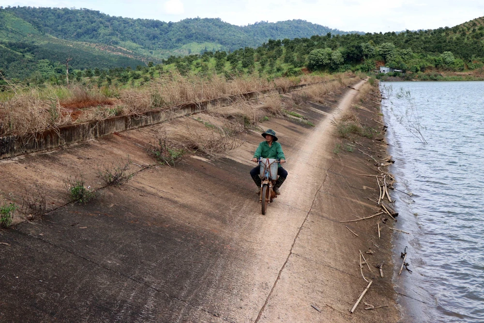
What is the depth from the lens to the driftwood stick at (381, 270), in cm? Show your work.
Opposite edges: (381, 262), (381, 277)
Real size across the view: about 23.2 cm
Apparent size = 277 - 262 = 15 px
Focal length: about 440 px
Distance = focal length * real size / apparent size = 440 * 23.2 / 15 = 680.5 cm
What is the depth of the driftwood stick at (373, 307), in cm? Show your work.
Opposite edges: (365, 305), (387, 306)
Real size across the view: about 28.0 cm
Apparent size = sqrt((387 - 365)^2 + (306 - 305)^2) = 22 px
Distance = focal length * real size / apparent size = 440 * 28.0 / 22 = 560.0 cm
